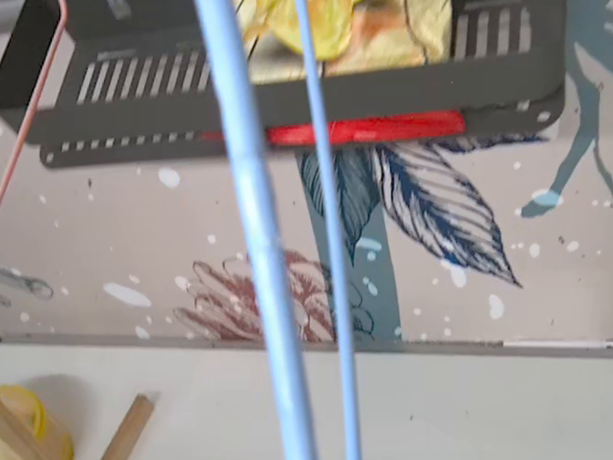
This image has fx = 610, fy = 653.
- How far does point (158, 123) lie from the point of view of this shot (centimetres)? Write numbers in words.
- forty-five centimetres
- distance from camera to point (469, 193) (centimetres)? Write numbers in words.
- sixty-four centimetres
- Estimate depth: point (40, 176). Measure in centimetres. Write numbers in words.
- seventy-six centimetres
